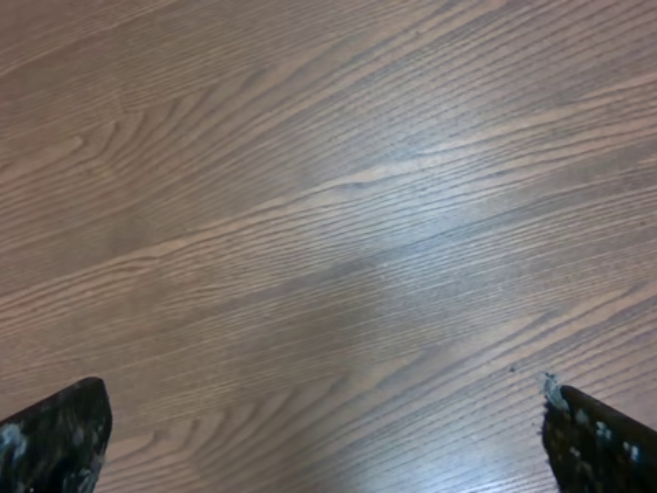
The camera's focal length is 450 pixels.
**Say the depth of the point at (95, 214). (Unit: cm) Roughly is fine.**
42 centimetres.

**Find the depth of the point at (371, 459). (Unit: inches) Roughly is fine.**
15 inches.

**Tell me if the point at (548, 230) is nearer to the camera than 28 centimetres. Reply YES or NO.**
NO.

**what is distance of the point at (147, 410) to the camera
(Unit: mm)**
404 millimetres.

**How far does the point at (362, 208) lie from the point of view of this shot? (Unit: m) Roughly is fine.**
0.39 metres.

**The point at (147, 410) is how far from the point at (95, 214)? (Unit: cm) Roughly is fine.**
19 centimetres.

